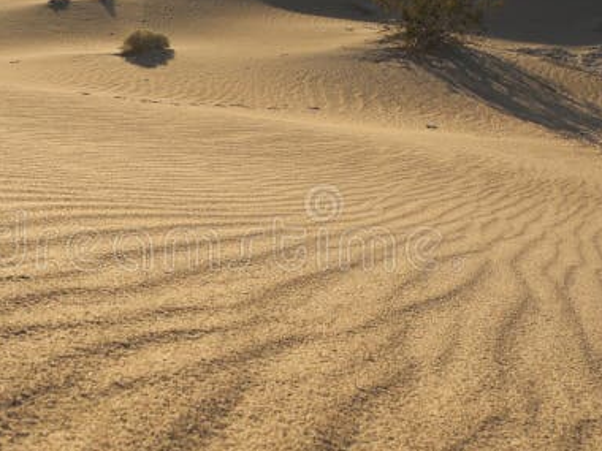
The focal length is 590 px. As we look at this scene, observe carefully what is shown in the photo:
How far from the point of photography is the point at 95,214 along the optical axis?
2826 millimetres

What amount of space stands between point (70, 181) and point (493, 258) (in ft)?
8.10

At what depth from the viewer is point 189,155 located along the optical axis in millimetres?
4960

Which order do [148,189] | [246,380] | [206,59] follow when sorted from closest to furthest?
[246,380] < [148,189] < [206,59]

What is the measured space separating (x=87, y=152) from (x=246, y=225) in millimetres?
1835

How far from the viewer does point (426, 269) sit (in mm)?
3027

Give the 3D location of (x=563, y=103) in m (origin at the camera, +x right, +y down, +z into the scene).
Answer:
(4.43, -2.10, 10.89)

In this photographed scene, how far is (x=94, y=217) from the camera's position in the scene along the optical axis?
2771 millimetres

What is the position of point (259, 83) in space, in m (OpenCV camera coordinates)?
(-0.75, -2.42, 10.05)

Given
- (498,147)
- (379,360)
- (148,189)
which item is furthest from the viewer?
(498,147)

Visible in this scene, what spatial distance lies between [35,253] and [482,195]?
4027 millimetres

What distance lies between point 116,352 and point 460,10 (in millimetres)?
11607

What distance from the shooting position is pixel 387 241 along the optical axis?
136 inches

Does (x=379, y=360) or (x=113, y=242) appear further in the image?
(x=113, y=242)

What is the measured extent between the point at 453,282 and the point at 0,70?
28.6 ft

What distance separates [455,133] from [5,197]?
23.4 feet

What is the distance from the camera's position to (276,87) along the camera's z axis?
9921mm

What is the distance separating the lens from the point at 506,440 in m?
1.69

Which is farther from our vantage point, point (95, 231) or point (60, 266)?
point (95, 231)

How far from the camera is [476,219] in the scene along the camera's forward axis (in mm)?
4454

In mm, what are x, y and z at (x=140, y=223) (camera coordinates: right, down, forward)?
(-797, -8, 2838)

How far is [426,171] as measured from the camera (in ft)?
19.3

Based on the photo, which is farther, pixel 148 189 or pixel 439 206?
pixel 439 206
